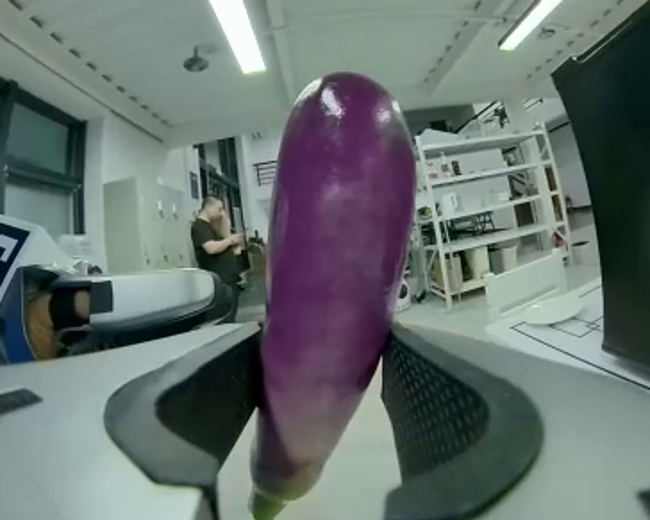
Prompt: What is the depth value of the spot at pixel (143,36), in feet?
Response: Estimated at 5 feet.

Prompt: For this image, is the spot at pixel (149,190) less than 10 feet away from the camera?
Response: yes

Prompt: Which lies at a shorter distance from the camera: the spot at pixel (218,267) or the spot at pixel (277,347)?
Response: The spot at pixel (277,347) is nearer the lens.

Prompt: i need the depth for the spot at pixel (429,36)
Give it in feet.
Response: Somewhere near 7 feet.

